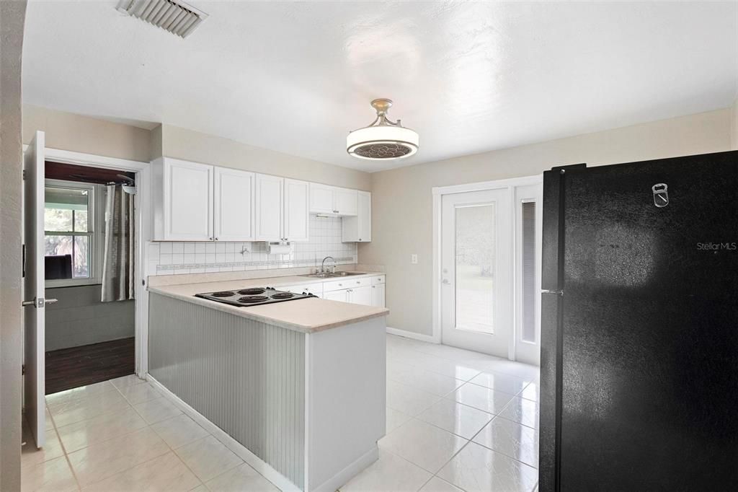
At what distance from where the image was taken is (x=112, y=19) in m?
1.73

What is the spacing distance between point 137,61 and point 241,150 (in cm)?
169

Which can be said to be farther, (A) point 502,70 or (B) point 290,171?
(B) point 290,171

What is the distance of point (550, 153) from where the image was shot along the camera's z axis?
3709mm

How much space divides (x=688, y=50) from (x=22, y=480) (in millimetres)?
4519

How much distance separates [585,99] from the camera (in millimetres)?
2662

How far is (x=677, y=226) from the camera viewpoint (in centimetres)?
99

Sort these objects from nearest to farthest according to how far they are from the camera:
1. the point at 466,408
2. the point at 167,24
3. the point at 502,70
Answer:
the point at 167,24
the point at 502,70
the point at 466,408

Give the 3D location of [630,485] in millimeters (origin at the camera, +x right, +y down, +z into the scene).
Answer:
(783, 716, 1048)

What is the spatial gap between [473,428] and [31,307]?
3184 mm

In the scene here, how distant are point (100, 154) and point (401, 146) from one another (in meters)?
2.66

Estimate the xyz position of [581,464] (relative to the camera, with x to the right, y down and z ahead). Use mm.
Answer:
(678, 699, 1118)

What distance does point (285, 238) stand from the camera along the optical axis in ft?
13.9

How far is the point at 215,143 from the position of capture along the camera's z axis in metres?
3.58

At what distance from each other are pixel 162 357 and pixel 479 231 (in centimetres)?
361

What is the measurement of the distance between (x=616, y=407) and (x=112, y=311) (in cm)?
568

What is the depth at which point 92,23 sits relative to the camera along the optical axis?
177 cm

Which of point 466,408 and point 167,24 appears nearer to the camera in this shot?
point 167,24

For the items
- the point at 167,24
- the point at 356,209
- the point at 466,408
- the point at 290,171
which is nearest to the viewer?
the point at 167,24

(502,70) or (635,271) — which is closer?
(635,271)

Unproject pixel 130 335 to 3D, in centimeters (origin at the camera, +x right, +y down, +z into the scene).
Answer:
(-338, 126, 496)

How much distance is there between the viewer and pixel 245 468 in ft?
6.81

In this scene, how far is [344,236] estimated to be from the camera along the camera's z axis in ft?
17.5
